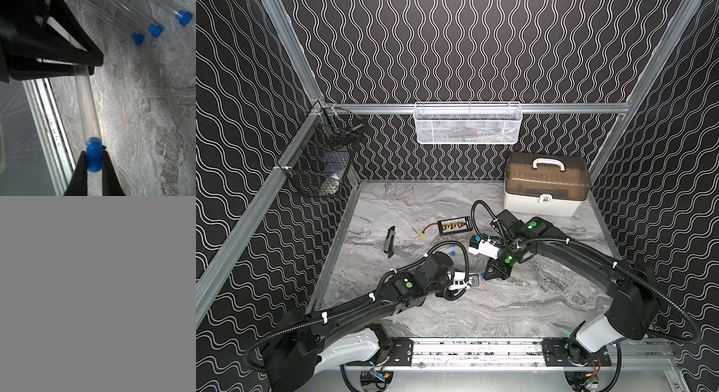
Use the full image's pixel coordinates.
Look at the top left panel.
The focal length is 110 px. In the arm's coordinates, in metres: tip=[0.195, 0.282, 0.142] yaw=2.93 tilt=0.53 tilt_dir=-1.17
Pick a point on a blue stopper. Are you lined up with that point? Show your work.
Blue stopper: pixel (94, 158)
Going straight down, the gripper lands at: (98, 158)
Offset right in the picture ≈ 0.001 m
Offset up in the picture ≈ 0.006 m
Picture right, in the arm's axes = (cos(yaw), sin(yaw)) = (cos(2.93), sin(2.93)) = (-0.978, 0.210)
Picture up, in the arm's axes = (-sin(yaw), cos(yaw)) = (-0.210, -0.978)
Move = offset right × picture right + offset up × picture up = 0.001 × (-0.978, 0.210) + 0.006 × (-0.210, -0.978) = (-0.002, -0.006) m
Target = tip + move = (0.195, 0.282) + (-0.002, -0.006) = (0.193, 0.276) m
Length of the move = √((-0.002)² + (-0.006)²) = 0.006 m
Lined up (within 0.02 m)? 0.006 < 0.02, so yes
